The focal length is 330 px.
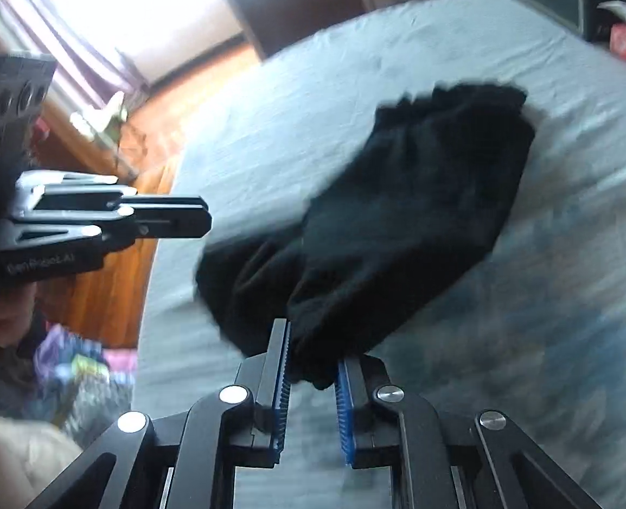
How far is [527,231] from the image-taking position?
0.769ft

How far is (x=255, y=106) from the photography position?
1.708ft

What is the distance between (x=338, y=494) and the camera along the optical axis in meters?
0.195

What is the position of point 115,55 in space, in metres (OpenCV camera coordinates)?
(-2.183, -2.159, 2.722)

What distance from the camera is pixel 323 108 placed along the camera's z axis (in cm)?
43.3

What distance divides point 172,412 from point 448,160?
1.123 feet

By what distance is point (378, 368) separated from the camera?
0.097 meters

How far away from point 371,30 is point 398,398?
25.65 inches

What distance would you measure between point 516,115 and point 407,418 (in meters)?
0.311

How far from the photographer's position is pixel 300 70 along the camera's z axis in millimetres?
534

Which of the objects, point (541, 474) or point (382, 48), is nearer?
point (541, 474)

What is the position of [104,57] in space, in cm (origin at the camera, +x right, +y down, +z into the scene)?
(-225.9, -209.3, 262.5)

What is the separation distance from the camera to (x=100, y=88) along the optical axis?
2742 millimetres

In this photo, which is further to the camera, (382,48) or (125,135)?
(125,135)

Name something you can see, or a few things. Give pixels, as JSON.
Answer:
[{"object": "floor", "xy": [111, 297]}]

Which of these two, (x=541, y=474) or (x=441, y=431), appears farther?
(x=441, y=431)

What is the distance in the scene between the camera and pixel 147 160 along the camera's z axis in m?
2.310

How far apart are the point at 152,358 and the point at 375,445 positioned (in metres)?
0.329
